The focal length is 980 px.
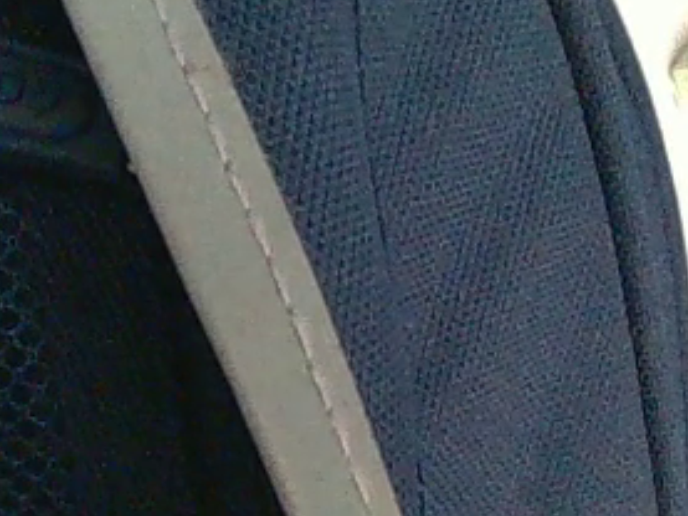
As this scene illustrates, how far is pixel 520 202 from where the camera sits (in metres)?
0.123

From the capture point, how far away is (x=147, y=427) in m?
0.089

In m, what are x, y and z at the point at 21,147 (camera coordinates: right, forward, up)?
(-0.027, 0.083, 0.009)

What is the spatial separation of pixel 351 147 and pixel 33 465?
0.142ft

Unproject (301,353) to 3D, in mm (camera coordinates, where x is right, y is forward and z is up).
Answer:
(-3, 68, -7)

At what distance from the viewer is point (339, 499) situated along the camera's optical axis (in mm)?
69

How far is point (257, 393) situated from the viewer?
6.7 cm

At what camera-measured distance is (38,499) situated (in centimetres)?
8.7

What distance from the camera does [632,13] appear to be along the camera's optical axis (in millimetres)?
388

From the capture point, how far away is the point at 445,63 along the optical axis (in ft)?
0.386

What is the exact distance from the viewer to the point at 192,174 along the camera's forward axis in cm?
6.8

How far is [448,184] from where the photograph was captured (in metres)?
0.114

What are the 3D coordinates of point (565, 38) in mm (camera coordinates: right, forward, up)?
(30, 135, 30)
